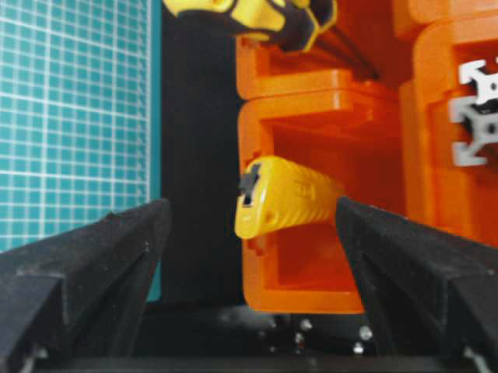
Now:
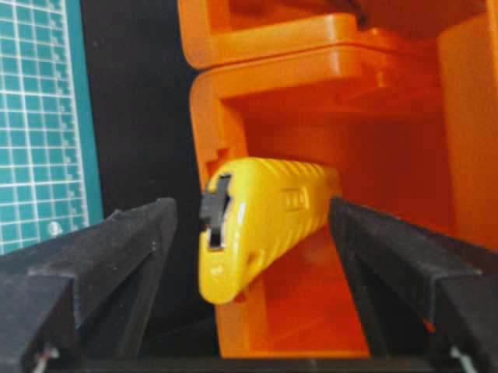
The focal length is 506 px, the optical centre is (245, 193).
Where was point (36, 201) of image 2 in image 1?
[114, 194]
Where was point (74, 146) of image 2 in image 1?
[145, 156]
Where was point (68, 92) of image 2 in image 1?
[145, 116]
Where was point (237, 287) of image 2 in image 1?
[258, 230]
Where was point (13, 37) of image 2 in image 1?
[112, 73]
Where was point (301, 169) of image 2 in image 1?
[311, 173]
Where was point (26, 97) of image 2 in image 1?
[116, 117]
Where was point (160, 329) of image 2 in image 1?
[194, 311]
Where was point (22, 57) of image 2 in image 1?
[116, 88]
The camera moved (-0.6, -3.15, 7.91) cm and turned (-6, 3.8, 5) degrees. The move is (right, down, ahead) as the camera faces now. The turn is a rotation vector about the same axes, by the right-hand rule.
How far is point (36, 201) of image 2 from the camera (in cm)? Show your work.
Match in image 1: (114, 194)
Lens distortion: small
Corrected for the turn = (114, 194) rotated by (6, -3.8, -5) degrees = (75, 154)
Disparity in y = 154 - 201 = -47 px
Pixels from centre = 154 - 193 = -39 px
Depth = (focal length * move down - pixels from centre * move ahead) / disparity = (506 * (-3.15) - (-39) * 7.91) / (-47) = (-1593.9 - (-308.49)) / (-47) = -1285.41 / (-47) = 27.3 cm
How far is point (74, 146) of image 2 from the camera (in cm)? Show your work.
Match in image 1: (145, 156)
Lens distortion: small
Corrected for the turn = (145, 156) rotated by (6, -3.8, -5) degrees = (103, 112)
Disparity in y = 112 - 146 = -34 px
Pixels from centre = 112 - 193 = -81 px
Depth = (focal length * move down - pixels from centre * move ahead) / disparity = (506 * (-3.15) - (-81) * 7.91) / (-34) = (-1593.9 - (-640.71)) / (-34) = -953.19 / (-34) = 28.0 cm
